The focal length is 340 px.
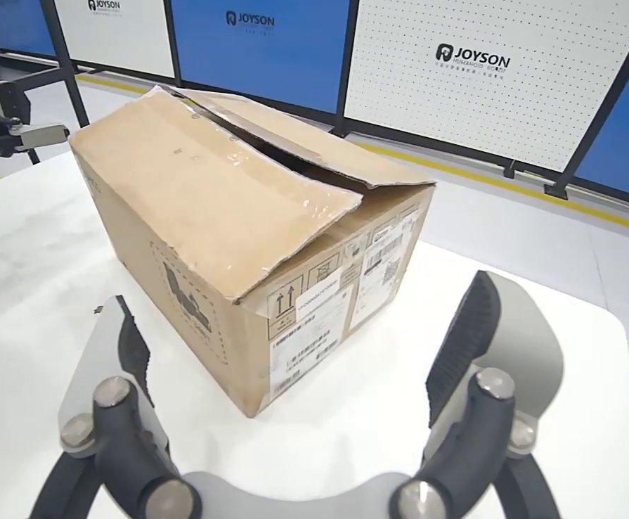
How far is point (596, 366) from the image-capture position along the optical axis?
38.0 centimetres

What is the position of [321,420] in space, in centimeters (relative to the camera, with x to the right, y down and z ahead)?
(0.6, 15.5, 32.1)

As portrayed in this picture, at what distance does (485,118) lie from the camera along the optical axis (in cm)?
209.3

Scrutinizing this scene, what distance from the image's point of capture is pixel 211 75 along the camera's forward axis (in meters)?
2.72

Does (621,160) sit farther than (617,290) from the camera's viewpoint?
Yes

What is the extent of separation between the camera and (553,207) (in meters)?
1.92

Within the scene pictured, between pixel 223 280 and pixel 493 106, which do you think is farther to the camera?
pixel 493 106

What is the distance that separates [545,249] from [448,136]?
1.02 meters

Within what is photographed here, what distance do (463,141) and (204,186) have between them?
2.35 m

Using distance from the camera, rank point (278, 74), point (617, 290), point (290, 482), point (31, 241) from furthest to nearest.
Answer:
1. point (278, 74)
2. point (617, 290)
3. point (31, 241)
4. point (290, 482)

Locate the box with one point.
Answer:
(245, 207)

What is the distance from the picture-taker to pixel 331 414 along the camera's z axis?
325mm

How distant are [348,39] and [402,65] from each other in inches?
15.31

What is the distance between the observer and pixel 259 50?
2.42 meters

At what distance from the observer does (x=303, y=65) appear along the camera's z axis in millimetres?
2359

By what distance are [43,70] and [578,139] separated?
2479mm

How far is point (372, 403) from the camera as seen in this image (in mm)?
336

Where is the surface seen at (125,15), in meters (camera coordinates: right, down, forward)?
(-1.564, -2.000, 2.697)
